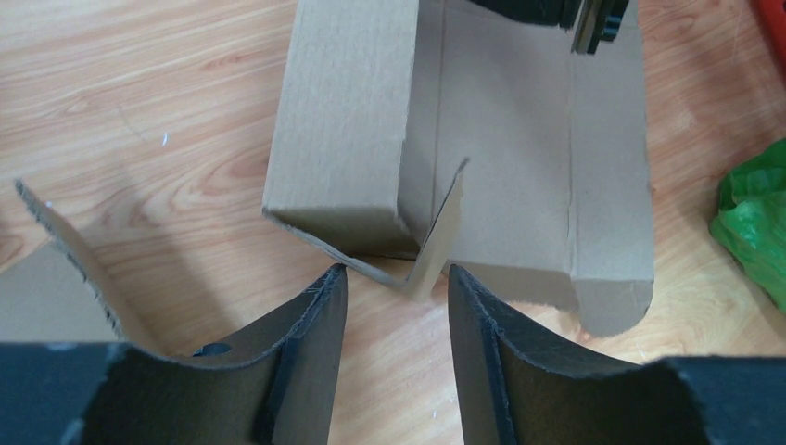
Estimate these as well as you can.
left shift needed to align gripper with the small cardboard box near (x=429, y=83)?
no

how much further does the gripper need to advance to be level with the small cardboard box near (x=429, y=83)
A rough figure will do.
Something like 15 centimeters.

